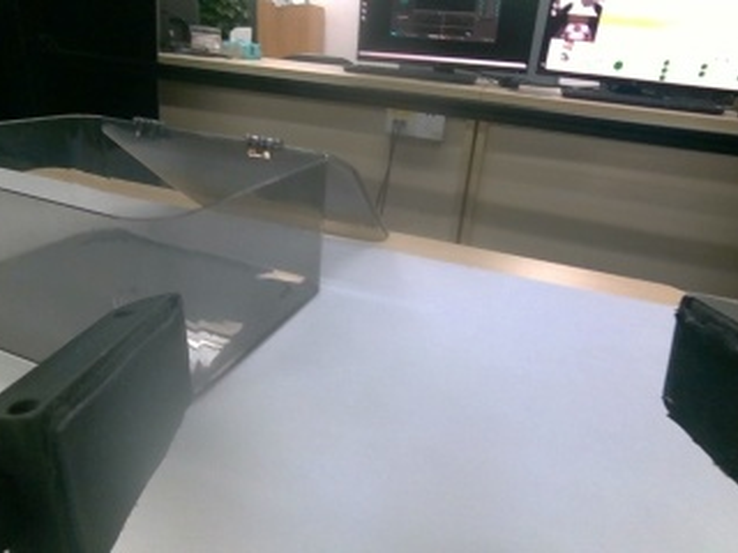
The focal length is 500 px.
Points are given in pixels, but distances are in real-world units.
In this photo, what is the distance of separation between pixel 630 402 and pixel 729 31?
1617mm

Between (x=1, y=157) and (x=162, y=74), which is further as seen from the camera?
(x=162, y=74)

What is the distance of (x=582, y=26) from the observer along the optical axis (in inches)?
59.79

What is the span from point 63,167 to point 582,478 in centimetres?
42.6

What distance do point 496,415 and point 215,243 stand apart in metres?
0.165

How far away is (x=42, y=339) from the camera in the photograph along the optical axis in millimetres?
264

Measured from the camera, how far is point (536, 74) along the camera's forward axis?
5.327 ft

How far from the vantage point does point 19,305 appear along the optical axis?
25.9 cm

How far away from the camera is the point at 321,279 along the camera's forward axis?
1.268ft

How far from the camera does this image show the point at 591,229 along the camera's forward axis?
1477 millimetres

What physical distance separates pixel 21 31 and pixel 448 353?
152.3 centimetres

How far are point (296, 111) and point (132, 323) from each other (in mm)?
1593

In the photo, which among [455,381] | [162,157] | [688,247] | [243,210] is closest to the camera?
[243,210]

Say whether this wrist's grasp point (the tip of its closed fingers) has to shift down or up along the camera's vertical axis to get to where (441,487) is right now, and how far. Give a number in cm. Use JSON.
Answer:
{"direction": "down", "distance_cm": 8.4}

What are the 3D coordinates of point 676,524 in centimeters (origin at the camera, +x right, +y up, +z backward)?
(12.7, -10.2, -20.2)

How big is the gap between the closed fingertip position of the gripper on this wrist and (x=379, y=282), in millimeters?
279

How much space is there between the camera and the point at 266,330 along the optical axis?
30.5 cm

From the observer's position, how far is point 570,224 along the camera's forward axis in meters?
1.489

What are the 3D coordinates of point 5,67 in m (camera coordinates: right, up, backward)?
(-0.968, 0.557, -1.346)

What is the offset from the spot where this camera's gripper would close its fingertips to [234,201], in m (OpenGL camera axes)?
(-0.076, 0.042, -0.130)

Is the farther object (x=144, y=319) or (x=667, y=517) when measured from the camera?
(x=667, y=517)

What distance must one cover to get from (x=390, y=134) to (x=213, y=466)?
1385mm

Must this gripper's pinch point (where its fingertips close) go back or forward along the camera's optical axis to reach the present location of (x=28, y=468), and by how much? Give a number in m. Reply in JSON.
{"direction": "back", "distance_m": 0.056}

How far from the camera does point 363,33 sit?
176.5 centimetres

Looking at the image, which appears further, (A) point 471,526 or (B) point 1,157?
(B) point 1,157

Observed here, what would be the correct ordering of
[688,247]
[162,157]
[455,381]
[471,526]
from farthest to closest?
1. [688,247]
2. [162,157]
3. [455,381]
4. [471,526]

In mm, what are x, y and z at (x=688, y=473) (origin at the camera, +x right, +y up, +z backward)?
(148, -91, -227)
